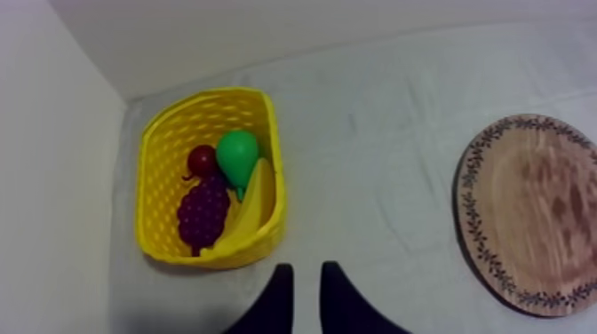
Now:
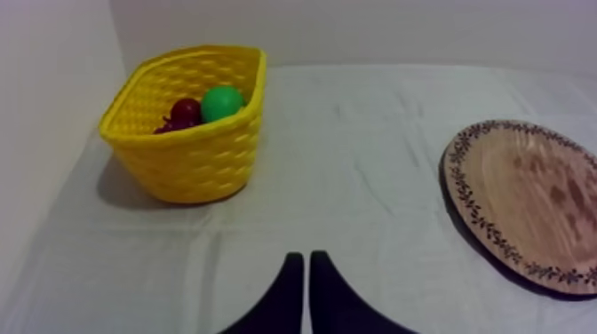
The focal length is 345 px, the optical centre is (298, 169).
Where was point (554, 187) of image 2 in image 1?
[557, 198]
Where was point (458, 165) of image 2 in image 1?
[470, 189]
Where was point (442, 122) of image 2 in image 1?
[454, 124]
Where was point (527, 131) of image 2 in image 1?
[538, 128]
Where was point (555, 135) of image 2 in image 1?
[565, 129]
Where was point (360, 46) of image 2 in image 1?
[359, 23]
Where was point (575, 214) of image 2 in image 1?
[571, 228]
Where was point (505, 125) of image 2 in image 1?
[517, 123]
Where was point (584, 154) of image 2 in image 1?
[591, 151]
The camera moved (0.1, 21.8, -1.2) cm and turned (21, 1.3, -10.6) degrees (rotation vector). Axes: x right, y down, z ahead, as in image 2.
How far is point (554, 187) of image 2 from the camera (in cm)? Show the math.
Match in image 1: (557, 198)
Lens distortion: too large to triangulate
Depth ≈ 35.0 cm
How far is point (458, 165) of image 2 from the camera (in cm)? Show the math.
Match in image 1: (470, 189)
Lens distortion: too large to triangulate
Depth ≈ 38.9 cm
